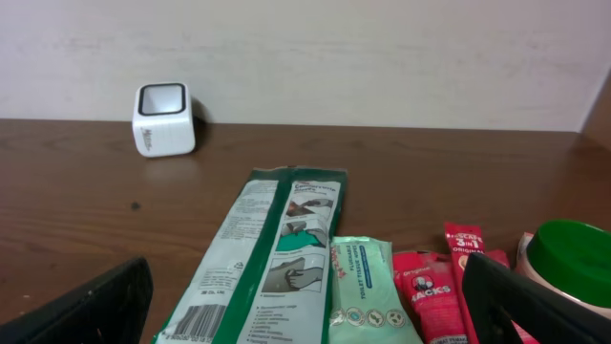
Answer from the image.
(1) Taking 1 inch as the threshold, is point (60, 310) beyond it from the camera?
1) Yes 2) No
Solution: 1) Yes
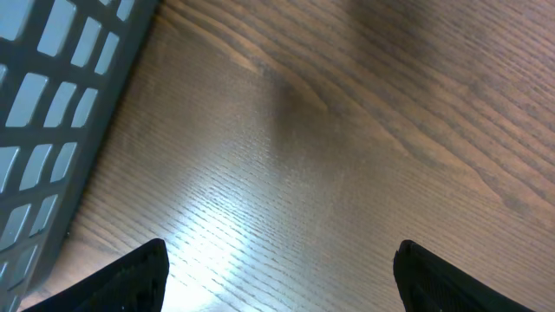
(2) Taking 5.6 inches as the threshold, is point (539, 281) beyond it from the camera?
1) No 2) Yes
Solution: 2) Yes
